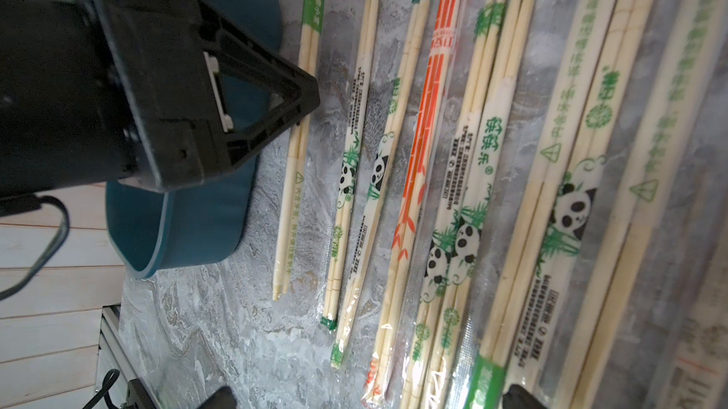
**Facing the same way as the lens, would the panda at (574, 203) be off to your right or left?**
right

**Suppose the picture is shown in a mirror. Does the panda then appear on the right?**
no

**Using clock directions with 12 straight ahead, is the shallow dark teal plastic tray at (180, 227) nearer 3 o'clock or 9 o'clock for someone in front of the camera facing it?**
3 o'clock

